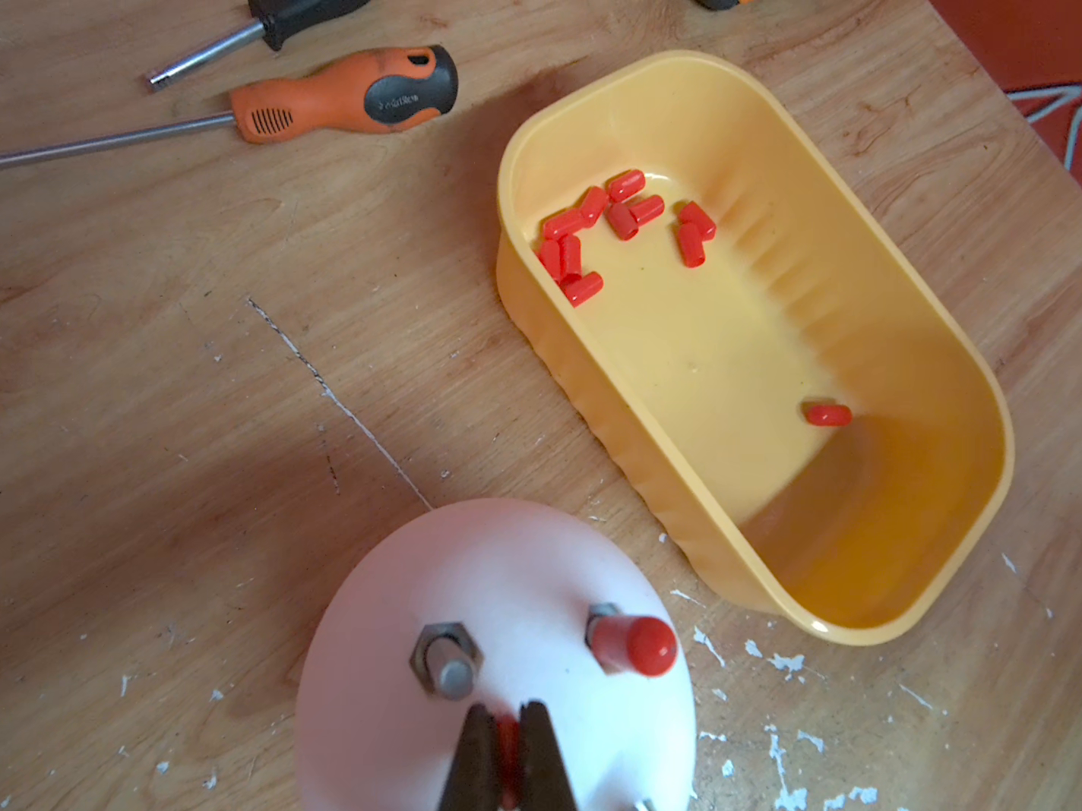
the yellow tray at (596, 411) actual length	25 centimetres
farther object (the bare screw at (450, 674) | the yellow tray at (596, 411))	the yellow tray
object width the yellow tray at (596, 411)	17 centimetres
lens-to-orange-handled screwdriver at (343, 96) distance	25 centimetres
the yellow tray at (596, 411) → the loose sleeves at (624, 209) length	12 centimetres
